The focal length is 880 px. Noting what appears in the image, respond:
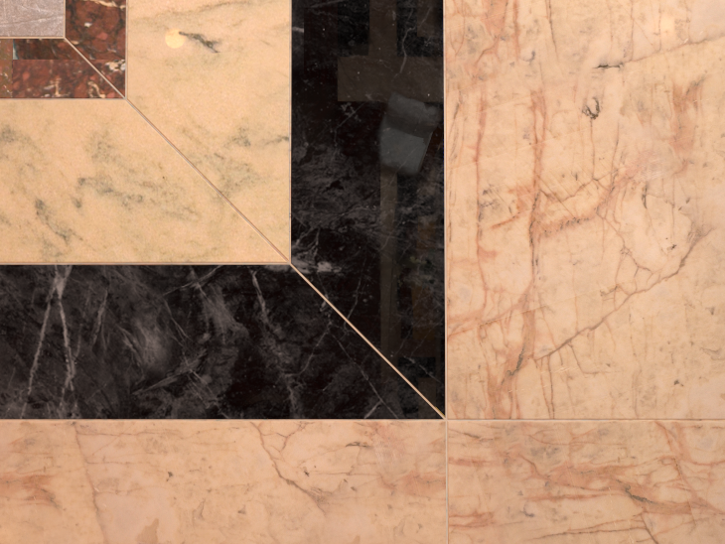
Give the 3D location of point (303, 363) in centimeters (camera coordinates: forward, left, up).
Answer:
(129, 9, -13)

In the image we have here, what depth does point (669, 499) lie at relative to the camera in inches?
51.4

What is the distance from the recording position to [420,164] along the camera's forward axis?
51.4 inches

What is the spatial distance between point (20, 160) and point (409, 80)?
590mm

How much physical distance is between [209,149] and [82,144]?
188 mm

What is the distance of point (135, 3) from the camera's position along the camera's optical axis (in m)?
1.30

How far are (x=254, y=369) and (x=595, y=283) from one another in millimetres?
518

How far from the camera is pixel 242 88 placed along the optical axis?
1.30 meters

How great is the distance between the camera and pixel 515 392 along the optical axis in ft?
4.27

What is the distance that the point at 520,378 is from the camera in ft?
4.28

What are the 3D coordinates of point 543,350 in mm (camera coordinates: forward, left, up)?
(1305, -266, -116)

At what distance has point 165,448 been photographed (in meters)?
1.29

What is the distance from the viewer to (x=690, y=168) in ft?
4.33

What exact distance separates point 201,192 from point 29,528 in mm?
552

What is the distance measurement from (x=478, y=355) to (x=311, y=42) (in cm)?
53

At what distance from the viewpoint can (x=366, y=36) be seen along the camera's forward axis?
1308 mm

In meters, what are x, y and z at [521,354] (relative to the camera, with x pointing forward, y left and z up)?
(1.30, -0.23, -0.12)

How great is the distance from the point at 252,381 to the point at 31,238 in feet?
1.28
